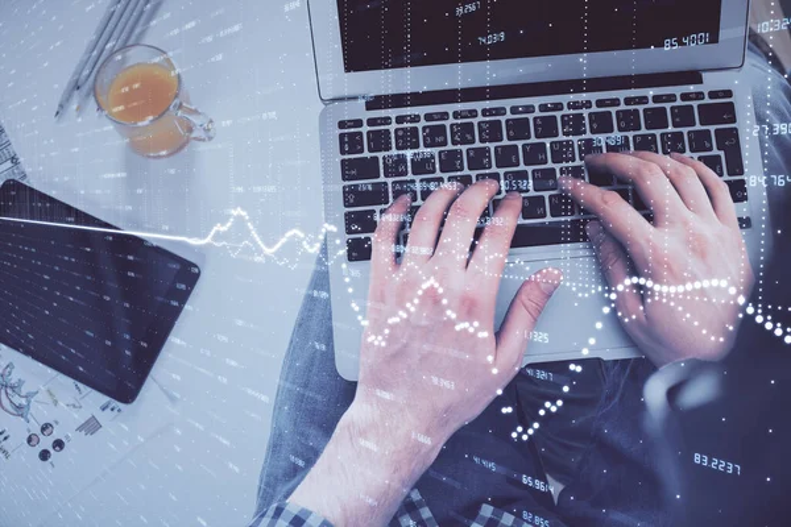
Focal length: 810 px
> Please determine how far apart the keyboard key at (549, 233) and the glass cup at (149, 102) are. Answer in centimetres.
30.9 centimetres
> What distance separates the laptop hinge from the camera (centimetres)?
56.4 centimetres
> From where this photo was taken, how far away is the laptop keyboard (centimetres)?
55.5 centimetres
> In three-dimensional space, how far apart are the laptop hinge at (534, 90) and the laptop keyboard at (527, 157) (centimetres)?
5.0 centimetres
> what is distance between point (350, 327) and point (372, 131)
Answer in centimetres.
14.0 centimetres
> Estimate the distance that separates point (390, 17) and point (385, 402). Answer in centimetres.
27.4 centimetres
